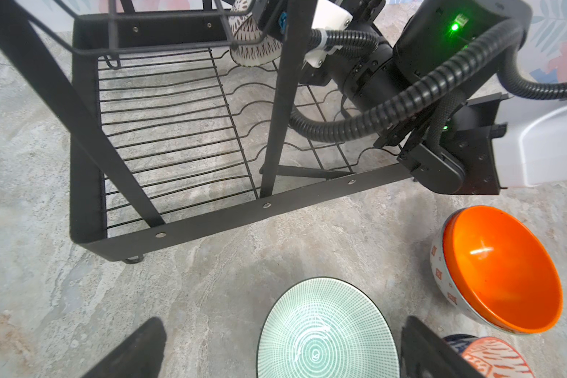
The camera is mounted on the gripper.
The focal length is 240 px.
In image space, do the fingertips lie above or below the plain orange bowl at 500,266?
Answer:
In the camera image, the fingertips are below the plain orange bowl at 500,266.
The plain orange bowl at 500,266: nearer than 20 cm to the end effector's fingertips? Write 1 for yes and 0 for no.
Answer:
0
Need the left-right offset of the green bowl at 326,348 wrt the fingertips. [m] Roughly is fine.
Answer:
0.04 m to the right.
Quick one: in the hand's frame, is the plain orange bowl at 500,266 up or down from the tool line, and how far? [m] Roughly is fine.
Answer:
You'd move 0.10 m down.
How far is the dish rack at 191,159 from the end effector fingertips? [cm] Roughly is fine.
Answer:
That's about 26 cm.
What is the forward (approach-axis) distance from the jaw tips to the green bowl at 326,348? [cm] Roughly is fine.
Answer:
8 cm.
